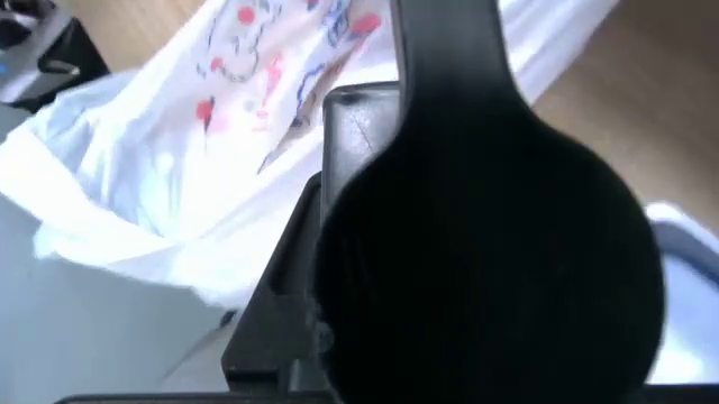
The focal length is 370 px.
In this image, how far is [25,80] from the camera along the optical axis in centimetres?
132.7

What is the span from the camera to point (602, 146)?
0.223 meters

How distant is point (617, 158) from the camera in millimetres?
219

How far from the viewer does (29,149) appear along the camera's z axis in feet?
0.818

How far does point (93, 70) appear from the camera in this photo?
1.438 metres

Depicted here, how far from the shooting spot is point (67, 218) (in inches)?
9.40

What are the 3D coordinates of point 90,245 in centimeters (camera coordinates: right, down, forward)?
(-17.2, 2.9, 23.6)

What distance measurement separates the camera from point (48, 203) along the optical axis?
0.238 meters

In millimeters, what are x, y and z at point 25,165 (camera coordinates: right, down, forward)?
(-222, -23, 244)

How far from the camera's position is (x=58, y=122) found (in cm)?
27.7

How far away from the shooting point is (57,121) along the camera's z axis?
0.276 metres
